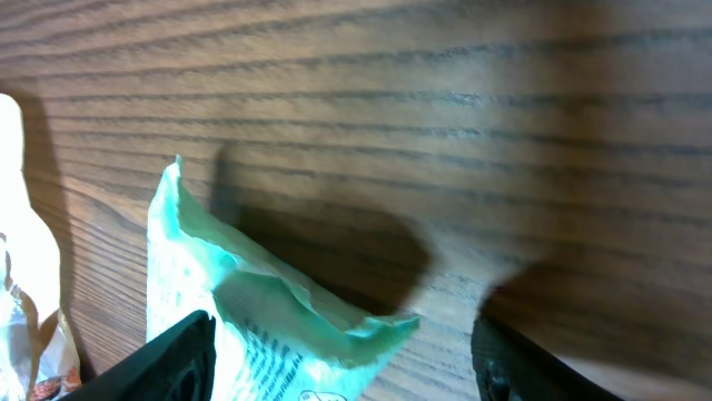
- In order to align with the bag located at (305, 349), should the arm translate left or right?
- My answer: left.
